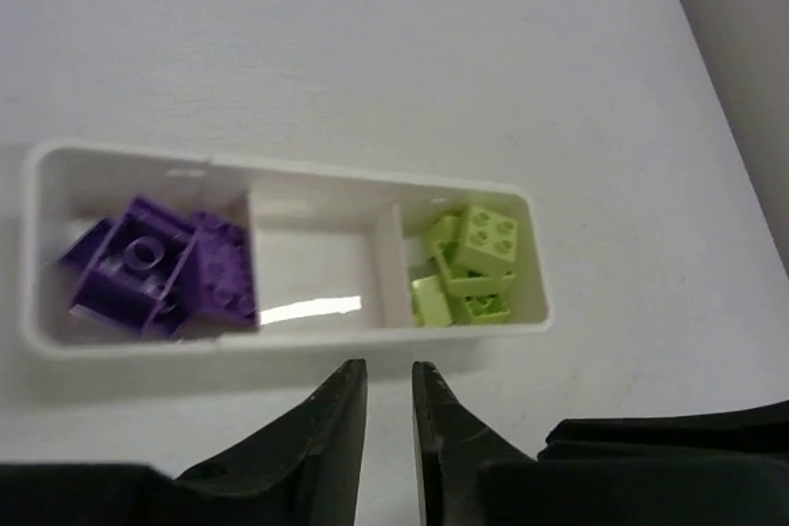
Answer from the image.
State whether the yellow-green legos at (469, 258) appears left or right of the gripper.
Right
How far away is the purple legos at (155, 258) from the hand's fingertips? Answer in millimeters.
145 millimeters
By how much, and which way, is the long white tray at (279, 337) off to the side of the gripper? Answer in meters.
0.059 meters left
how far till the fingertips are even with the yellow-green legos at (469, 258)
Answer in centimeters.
14.9 centimeters
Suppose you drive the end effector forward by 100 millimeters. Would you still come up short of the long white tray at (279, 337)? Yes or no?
No
